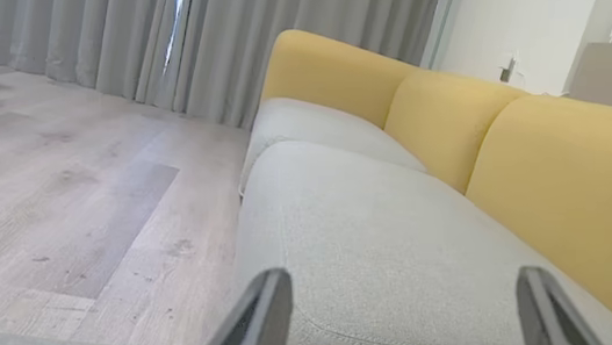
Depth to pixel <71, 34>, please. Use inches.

About 137.0 in.

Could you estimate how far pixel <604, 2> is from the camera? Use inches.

About 70.5 in.

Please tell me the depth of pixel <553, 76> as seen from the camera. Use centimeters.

About 193.3 cm.

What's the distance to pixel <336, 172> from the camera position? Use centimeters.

About 121.8 cm.

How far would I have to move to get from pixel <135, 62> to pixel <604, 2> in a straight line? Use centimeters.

About 258.7 cm.

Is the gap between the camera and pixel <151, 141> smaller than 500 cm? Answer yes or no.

Yes.

